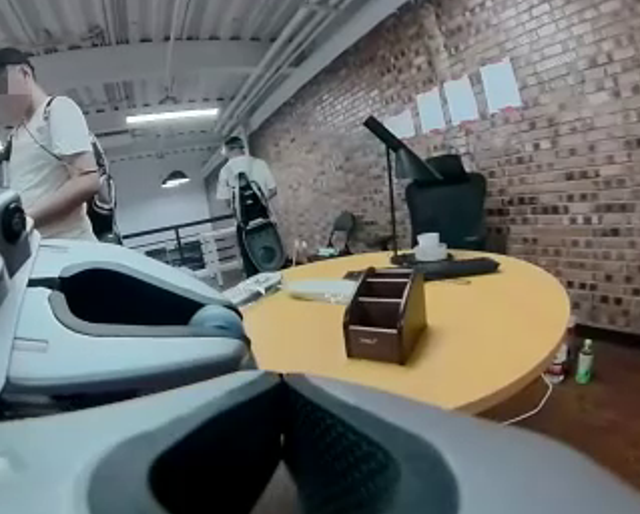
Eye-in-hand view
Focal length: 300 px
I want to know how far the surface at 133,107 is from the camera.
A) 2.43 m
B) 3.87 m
B) 3.87 m

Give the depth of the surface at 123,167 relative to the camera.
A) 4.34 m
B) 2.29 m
A) 4.34 m

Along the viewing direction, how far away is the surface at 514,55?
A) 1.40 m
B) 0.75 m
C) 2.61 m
A) 1.40 m

